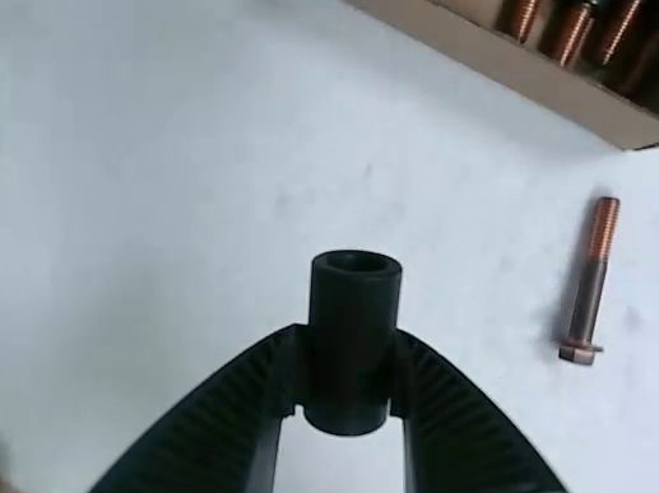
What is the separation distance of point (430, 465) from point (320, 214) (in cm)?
17.8

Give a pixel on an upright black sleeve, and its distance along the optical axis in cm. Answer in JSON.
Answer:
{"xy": [353, 317], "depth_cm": 12.3}

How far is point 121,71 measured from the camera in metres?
0.260

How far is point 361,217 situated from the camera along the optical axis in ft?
0.841

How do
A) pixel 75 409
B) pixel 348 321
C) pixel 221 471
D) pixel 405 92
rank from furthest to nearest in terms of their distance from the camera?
pixel 75 409
pixel 405 92
pixel 348 321
pixel 221 471

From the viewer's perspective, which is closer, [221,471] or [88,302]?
[221,471]

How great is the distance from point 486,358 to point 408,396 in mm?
157

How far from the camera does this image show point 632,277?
24.7cm

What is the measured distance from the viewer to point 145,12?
25.7 cm

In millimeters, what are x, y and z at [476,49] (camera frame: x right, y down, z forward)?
(56, -76, 220)

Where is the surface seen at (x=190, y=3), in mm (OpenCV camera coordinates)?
(-59, -104, 255)

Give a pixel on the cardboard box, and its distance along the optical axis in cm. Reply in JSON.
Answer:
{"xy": [497, 55], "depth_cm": 21.5}

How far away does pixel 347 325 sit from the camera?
124 millimetres

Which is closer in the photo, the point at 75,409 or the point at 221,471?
the point at 221,471

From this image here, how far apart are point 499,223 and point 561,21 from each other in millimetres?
86

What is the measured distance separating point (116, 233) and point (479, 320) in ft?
0.555

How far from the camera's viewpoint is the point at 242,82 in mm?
256

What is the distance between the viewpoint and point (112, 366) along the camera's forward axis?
27.5cm

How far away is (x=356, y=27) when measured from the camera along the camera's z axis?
24.9 cm

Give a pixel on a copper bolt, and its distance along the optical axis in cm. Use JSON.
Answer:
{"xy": [586, 279], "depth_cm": 24.1}
